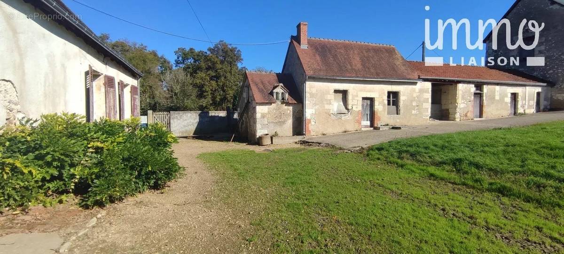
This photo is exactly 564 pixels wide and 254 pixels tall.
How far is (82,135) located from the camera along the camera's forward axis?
408 centimetres

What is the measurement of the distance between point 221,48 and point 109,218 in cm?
2577

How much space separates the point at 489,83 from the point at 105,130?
20567mm

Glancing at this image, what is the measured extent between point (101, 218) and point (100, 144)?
1068 millimetres

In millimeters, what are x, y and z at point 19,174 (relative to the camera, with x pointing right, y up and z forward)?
(-3078, -558, 3281)

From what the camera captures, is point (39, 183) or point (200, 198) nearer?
point (39, 183)

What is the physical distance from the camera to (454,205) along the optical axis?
4.38 metres

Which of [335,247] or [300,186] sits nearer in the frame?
[335,247]

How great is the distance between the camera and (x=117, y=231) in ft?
11.2

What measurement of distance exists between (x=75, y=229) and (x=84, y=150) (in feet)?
3.88

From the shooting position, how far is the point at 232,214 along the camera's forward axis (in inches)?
167

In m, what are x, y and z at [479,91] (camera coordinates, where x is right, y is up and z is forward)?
(12.21, 2.20, 17.36)

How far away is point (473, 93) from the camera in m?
17.0

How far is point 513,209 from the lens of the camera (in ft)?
13.8

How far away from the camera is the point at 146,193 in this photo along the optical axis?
4.87m

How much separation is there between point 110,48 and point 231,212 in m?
5.37

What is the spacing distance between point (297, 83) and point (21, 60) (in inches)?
460

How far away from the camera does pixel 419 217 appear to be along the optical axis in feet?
12.9

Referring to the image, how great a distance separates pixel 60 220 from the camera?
3471mm

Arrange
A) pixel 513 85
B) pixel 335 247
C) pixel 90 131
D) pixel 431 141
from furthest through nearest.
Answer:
pixel 513 85 → pixel 431 141 → pixel 90 131 → pixel 335 247

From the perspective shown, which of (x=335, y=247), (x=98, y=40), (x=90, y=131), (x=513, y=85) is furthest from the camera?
(x=513, y=85)

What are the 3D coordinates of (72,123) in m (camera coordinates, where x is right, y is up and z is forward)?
(-3.22, 0.05, 4.30)

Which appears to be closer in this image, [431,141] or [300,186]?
[300,186]
